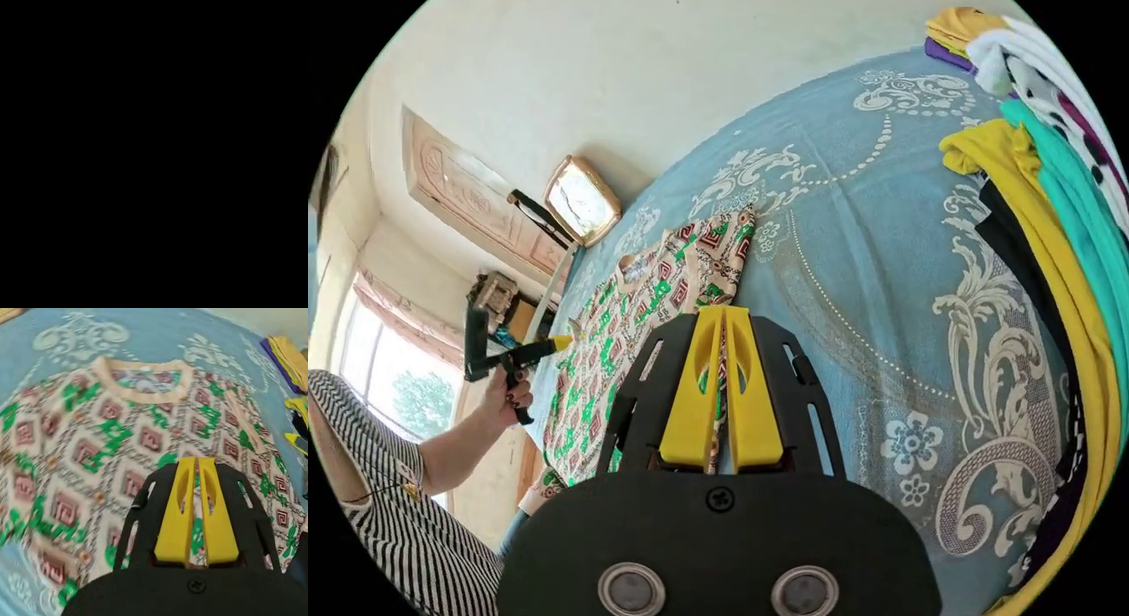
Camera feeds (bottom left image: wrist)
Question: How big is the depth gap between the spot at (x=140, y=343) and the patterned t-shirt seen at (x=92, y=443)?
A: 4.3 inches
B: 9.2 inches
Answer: A: 4.3 inches

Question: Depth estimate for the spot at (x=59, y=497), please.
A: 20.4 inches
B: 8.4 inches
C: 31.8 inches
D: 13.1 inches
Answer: B: 8.4 inches

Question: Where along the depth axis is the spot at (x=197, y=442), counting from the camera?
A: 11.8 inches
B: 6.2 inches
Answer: A: 11.8 inches

